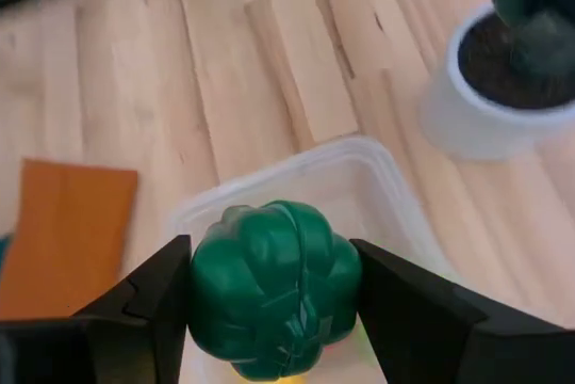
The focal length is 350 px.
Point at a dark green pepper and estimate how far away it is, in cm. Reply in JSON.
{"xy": [274, 287], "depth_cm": 7.8}
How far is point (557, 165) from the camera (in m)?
0.262
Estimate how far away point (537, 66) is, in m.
0.208
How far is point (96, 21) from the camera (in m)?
0.414
